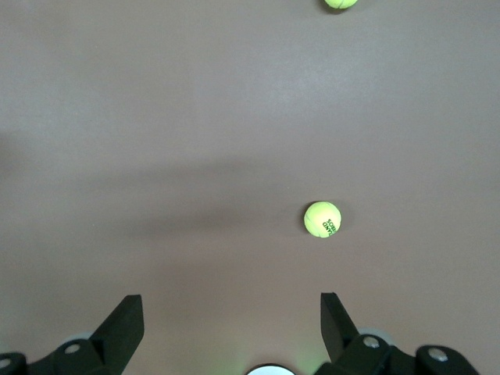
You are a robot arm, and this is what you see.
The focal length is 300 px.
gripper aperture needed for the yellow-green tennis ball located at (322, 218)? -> ~2.7 inches
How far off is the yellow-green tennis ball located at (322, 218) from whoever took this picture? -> ~21.9 inches
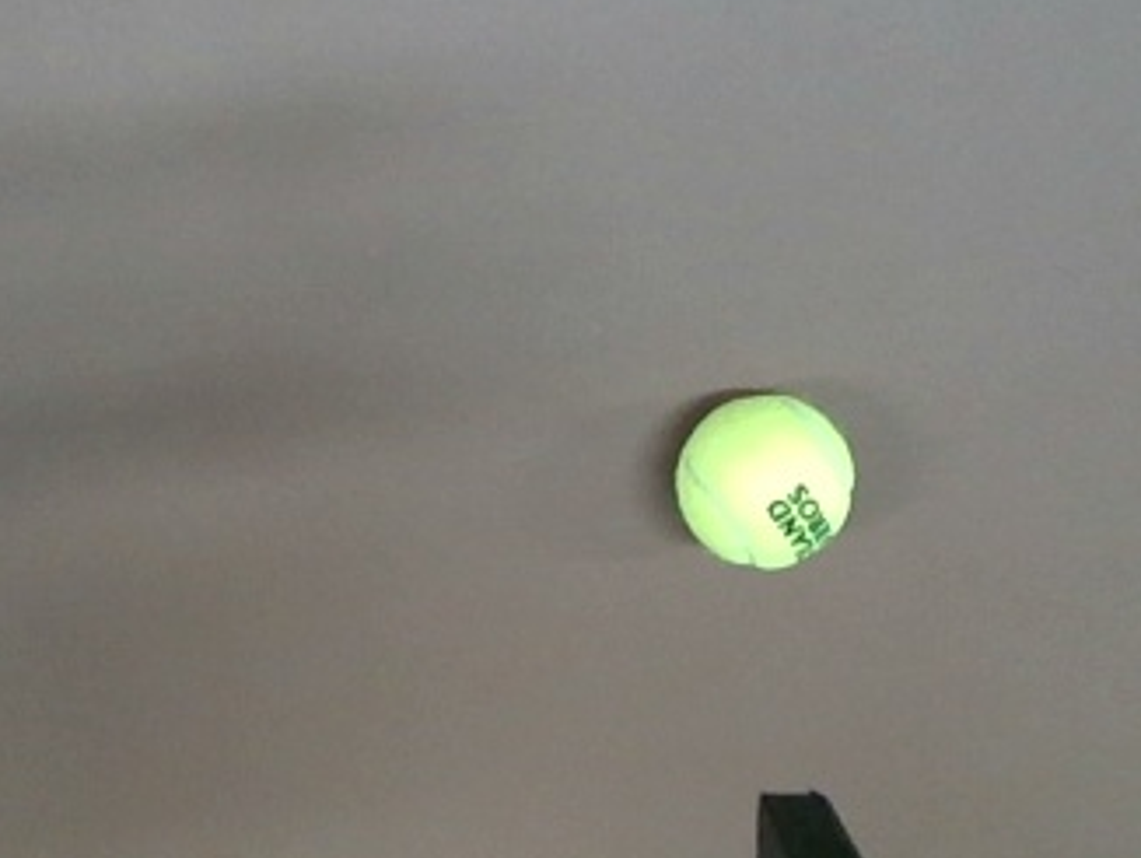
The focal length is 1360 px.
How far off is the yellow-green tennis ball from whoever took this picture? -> ~20.2 inches
